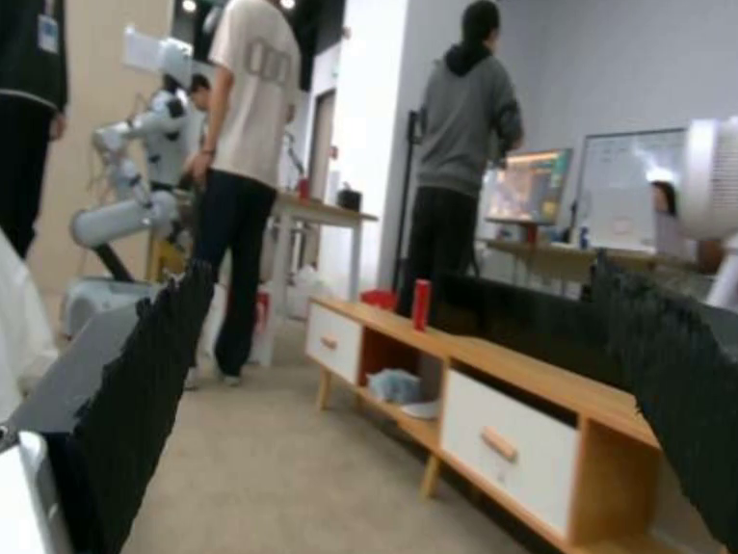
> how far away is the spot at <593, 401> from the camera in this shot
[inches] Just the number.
41.0
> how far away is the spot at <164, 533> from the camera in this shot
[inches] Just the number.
42.7
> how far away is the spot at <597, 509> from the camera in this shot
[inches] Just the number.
40.0
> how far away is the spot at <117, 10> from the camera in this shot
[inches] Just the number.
134.0
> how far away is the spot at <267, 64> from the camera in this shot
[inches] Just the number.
84.1
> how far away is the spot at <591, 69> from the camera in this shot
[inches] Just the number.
174.0
